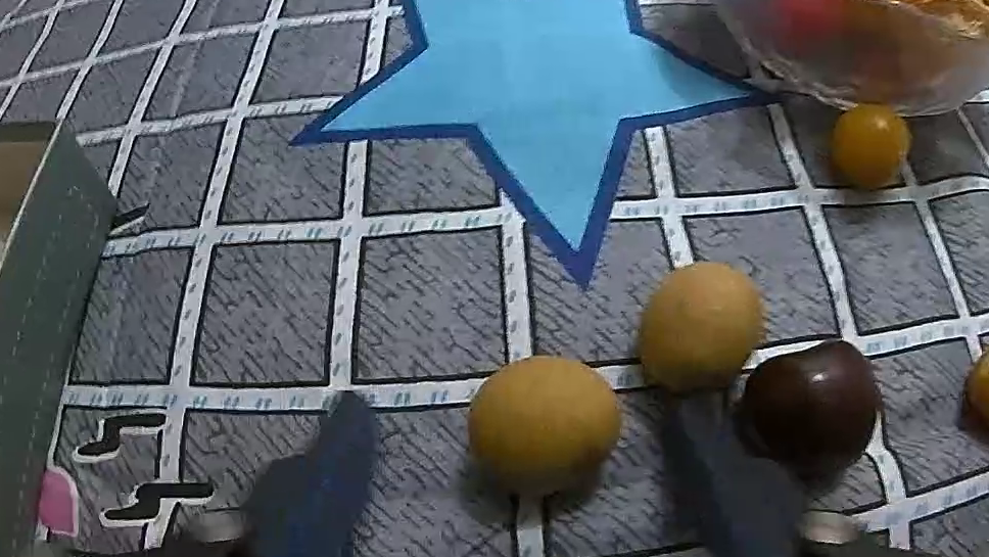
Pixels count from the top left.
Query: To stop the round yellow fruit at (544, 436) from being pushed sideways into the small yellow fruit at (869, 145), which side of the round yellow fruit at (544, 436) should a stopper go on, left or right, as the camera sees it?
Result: right
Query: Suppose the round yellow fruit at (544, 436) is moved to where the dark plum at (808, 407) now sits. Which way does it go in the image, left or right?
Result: right
